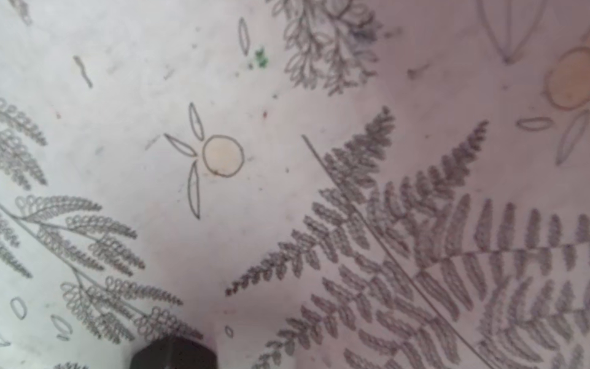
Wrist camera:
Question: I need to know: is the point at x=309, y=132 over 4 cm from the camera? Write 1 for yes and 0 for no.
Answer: 1

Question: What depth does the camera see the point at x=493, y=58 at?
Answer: 8.4 cm

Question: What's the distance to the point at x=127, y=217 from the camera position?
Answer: 8.2 cm

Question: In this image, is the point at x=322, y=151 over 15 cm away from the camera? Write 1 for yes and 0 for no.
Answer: 0

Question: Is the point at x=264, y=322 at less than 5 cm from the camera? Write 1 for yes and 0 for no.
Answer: 0

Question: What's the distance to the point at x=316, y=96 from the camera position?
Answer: 8.0 cm

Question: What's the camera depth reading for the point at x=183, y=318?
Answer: 9.4 cm

